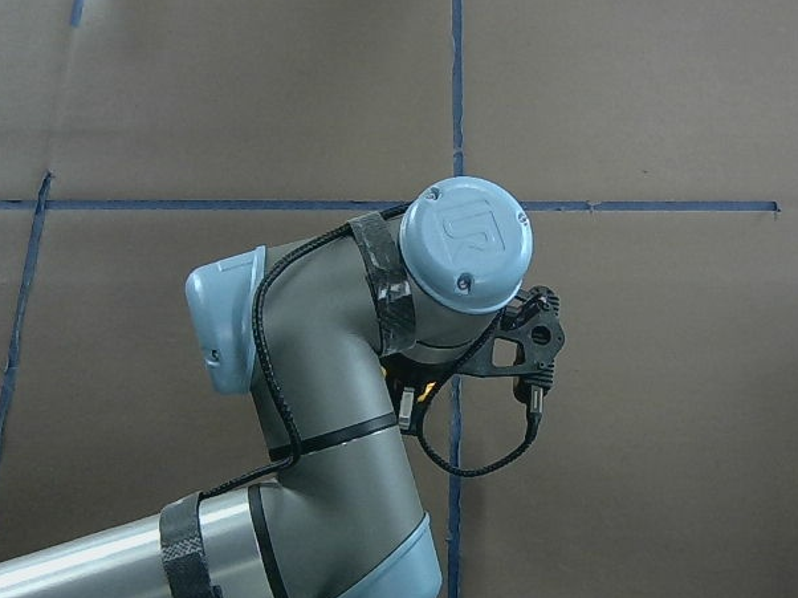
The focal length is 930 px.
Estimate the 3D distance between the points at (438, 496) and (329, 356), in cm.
32.3
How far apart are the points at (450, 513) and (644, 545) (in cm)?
16.7
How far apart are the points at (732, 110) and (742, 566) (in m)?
0.448
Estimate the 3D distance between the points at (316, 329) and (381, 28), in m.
0.562
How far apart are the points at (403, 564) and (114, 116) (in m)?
0.633
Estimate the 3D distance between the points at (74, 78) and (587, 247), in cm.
54.6
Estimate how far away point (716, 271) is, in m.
0.879
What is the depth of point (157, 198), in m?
0.897
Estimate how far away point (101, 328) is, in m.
0.851
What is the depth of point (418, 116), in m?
0.934
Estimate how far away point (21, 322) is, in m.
0.853
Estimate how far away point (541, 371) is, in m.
0.672
